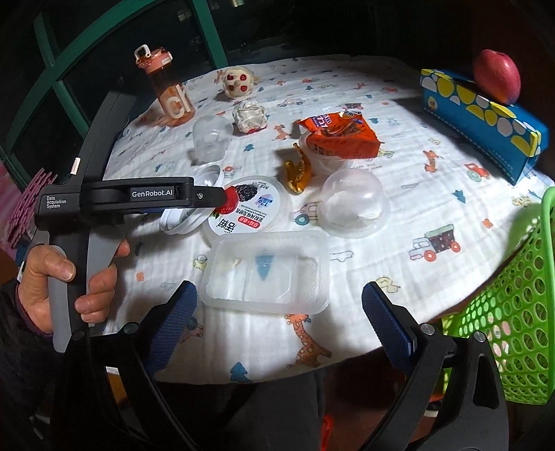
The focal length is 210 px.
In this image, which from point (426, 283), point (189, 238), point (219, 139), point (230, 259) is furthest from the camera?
point (219, 139)

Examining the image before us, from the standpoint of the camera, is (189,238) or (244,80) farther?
(244,80)

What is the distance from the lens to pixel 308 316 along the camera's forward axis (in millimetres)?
142

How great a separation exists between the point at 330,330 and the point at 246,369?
0.214ft

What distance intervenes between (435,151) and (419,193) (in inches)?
3.74

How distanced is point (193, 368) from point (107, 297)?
94 millimetres

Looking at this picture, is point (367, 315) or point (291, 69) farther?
point (291, 69)

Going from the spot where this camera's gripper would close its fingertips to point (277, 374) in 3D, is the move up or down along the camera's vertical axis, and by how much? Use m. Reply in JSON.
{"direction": "down", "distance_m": 0.064}

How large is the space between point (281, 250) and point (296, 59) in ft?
2.241

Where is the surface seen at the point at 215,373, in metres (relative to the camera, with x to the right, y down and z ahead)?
(-0.047, 0.110, 0.125)

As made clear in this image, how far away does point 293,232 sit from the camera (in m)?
0.188

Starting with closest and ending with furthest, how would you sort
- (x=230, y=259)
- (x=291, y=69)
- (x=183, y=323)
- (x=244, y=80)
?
(x=183, y=323), (x=230, y=259), (x=244, y=80), (x=291, y=69)

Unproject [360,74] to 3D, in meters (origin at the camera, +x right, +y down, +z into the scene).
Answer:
(0.217, -0.401, 0.441)

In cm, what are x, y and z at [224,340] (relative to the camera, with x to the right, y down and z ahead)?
(-4.1, 8.8, 14.1)

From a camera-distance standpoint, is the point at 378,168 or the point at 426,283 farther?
the point at 378,168

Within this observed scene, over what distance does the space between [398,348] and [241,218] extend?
16.4 cm

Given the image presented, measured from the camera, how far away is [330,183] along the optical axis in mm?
179

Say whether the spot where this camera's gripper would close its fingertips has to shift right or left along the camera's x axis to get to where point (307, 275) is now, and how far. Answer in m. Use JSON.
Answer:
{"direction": "right", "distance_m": 0.021}

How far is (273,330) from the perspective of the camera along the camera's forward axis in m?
0.140

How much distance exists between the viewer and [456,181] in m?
0.179

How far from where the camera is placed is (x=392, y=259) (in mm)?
153

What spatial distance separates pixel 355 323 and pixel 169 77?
558 millimetres

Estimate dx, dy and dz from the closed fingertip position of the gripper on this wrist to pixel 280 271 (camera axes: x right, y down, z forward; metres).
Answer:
(0.000, 0.001, 0.039)

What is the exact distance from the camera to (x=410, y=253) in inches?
5.94

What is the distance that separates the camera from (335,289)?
15.0 centimetres

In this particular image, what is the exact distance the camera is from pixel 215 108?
454 millimetres

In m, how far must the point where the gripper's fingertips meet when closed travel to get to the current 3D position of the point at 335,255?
0.060
